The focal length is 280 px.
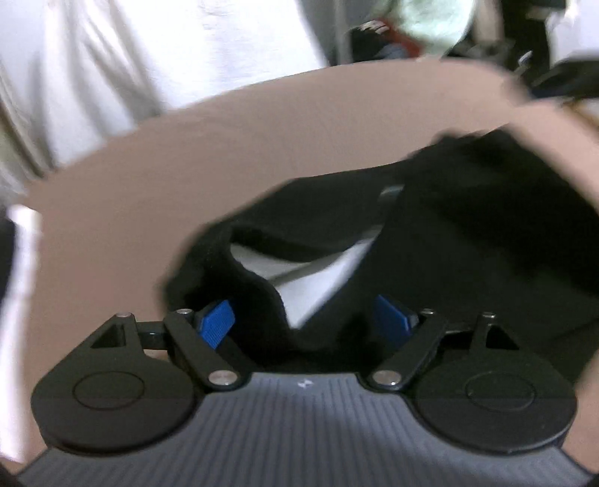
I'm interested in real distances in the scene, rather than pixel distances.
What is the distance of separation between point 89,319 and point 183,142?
0.985 feet

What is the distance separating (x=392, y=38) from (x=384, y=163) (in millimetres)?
890

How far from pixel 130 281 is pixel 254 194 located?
0.527 ft

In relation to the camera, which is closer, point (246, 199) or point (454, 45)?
point (246, 199)

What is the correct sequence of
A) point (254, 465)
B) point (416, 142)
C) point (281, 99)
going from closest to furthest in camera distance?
1. point (254, 465)
2. point (416, 142)
3. point (281, 99)

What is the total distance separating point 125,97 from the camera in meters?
0.58

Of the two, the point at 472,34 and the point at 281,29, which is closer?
the point at 281,29

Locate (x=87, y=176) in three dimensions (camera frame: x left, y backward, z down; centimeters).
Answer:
(40.5, -39.2, -10.4)

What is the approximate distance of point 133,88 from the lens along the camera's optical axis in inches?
22.13

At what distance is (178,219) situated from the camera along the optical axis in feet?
0.93

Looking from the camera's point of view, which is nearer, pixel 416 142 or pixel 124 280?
pixel 124 280

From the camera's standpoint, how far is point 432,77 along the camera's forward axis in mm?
491

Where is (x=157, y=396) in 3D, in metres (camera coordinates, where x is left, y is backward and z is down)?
(0.034, -0.049, 0.038)

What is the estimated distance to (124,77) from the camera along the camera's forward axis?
0.53 metres

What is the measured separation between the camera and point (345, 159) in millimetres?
313

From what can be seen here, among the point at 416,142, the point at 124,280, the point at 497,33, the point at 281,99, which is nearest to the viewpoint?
the point at 124,280

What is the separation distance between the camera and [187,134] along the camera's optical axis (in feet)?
1.36

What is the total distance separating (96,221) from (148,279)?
0.543 feet

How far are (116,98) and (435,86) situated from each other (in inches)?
31.24

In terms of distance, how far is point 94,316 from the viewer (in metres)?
0.21

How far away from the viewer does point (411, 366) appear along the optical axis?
0.209 ft

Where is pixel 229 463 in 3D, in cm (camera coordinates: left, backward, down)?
(1.3, -3.5, 4.1)

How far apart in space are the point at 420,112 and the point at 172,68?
57.5cm
